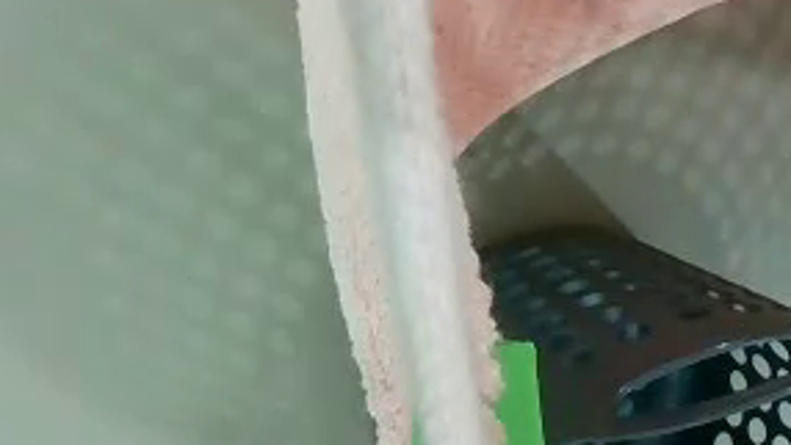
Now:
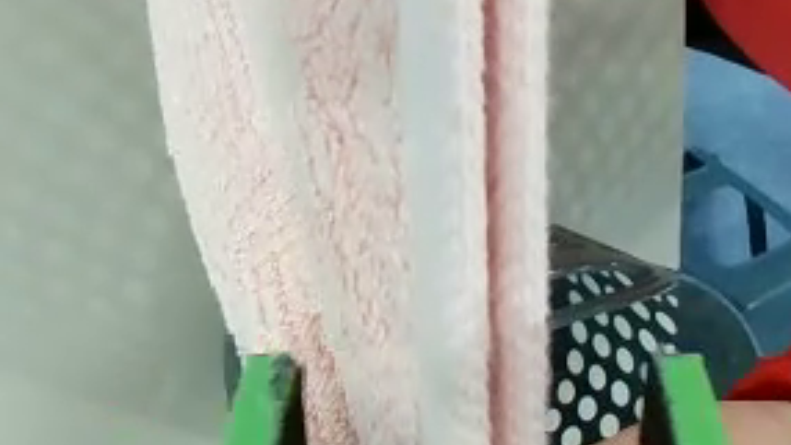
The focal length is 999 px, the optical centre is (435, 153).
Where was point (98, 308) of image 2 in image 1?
[239, 361]
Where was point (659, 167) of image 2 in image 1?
out of view
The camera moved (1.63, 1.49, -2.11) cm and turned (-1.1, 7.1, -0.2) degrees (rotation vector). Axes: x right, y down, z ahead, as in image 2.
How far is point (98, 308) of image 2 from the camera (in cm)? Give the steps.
In image 1: (239, 361)
Lens distortion: too large to triangulate
Depth ≈ 50.6 cm
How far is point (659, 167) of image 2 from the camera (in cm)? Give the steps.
In image 1: out of view, so can't triangulate
Depth ≈ 61.3 cm
